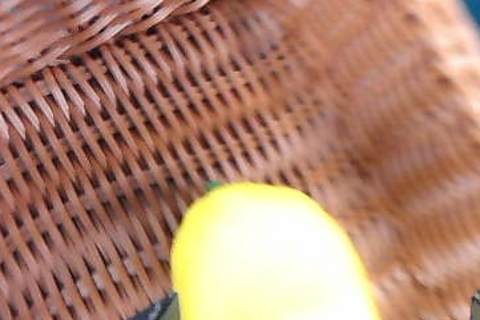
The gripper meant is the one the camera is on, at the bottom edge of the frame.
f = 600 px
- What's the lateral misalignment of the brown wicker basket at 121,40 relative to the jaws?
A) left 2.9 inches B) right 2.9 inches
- A)
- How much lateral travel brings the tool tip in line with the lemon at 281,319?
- left 0.5 inches
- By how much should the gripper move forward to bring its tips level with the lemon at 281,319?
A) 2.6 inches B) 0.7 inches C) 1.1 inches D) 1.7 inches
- B)
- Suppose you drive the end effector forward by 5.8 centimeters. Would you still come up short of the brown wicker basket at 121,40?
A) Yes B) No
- A)
